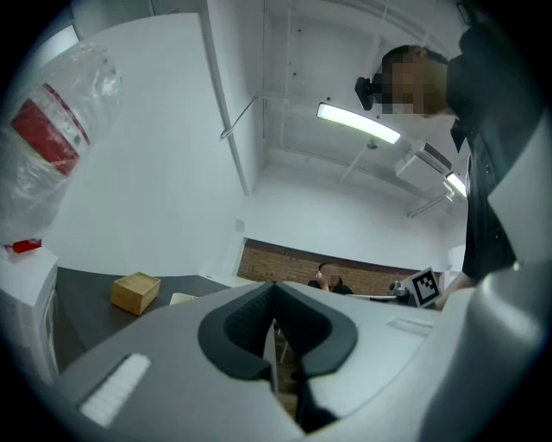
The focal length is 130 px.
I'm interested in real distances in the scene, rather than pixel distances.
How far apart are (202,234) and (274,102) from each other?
2082 millimetres

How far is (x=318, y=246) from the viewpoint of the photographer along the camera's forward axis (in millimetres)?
2170

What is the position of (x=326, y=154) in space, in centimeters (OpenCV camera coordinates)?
(102.0, -131.2, 233.4)

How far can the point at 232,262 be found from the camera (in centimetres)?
194.6

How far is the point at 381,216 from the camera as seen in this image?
2.408m

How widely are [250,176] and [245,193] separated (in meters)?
0.319

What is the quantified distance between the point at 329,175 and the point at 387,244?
1929mm

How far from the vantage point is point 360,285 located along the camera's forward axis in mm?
2066

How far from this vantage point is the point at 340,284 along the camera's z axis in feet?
4.116

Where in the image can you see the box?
[185, 299]

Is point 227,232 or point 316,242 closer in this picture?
point 227,232

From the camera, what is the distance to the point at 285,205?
239.8 centimetres

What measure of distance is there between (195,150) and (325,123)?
203.9 cm

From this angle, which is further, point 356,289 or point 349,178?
point 349,178

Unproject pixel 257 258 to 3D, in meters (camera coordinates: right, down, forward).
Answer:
(-0.308, 0.658, 2.200)

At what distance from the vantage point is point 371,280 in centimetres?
208.9

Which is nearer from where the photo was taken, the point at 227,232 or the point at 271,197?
the point at 227,232

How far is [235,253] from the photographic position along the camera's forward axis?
200.9 cm
